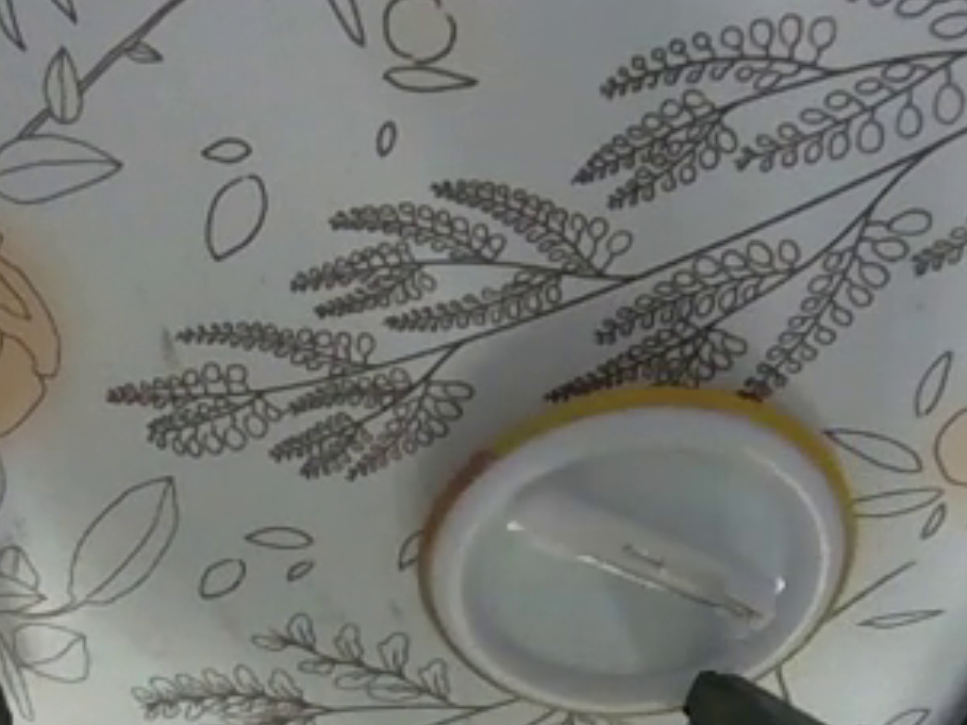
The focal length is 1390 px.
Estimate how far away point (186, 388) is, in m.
0.135
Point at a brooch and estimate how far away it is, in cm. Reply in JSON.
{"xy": [636, 550], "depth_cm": 13.8}
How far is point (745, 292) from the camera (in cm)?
12.5
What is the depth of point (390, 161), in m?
0.120
